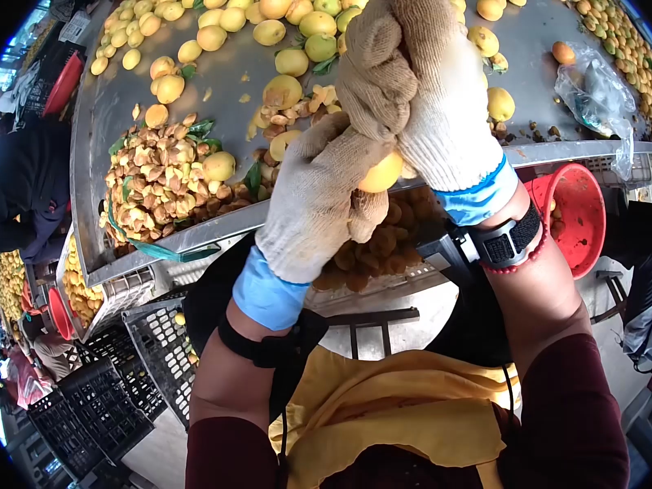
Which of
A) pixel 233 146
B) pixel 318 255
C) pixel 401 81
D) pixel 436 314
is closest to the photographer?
pixel 401 81

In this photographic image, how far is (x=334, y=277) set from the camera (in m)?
0.577

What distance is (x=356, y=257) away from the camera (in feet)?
1.806

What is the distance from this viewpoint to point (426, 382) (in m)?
0.277

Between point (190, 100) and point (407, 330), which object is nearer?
point (190, 100)

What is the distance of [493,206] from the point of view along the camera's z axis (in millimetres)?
135

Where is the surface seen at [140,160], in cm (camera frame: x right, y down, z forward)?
(-31.3, -14.2, 31.9)

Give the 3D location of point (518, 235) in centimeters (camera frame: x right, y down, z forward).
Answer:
(13.4, -0.7, 13.8)

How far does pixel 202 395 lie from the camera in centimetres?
20.5

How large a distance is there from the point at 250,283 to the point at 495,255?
0.609ft

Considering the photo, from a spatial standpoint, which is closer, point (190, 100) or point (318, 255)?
point (318, 255)

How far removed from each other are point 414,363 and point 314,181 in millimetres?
286

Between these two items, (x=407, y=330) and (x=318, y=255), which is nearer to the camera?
(x=318, y=255)

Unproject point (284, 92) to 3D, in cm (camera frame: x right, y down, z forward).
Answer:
(-5.1, -18.2, 25.9)

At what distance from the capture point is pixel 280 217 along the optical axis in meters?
0.169

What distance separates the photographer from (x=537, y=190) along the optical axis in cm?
46.9

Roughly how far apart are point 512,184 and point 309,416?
0.371m

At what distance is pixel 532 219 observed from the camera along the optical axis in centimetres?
13.5

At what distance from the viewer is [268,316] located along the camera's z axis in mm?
192

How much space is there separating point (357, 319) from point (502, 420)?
0.580 metres

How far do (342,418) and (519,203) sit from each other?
12.82 inches

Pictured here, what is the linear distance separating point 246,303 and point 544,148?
0.388 m

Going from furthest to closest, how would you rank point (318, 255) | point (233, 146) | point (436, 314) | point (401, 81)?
point (436, 314) → point (233, 146) → point (318, 255) → point (401, 81)
